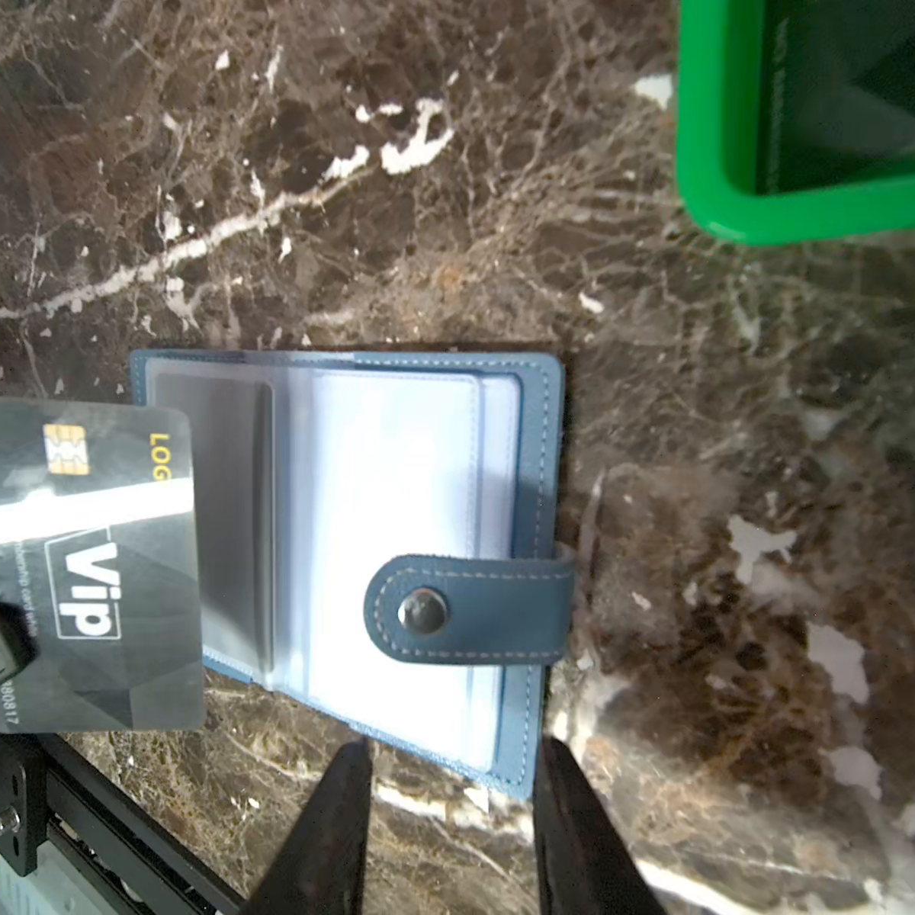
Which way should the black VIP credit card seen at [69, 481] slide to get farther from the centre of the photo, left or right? left
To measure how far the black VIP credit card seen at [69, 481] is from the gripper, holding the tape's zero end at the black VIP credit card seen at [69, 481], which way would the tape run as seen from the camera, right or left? right
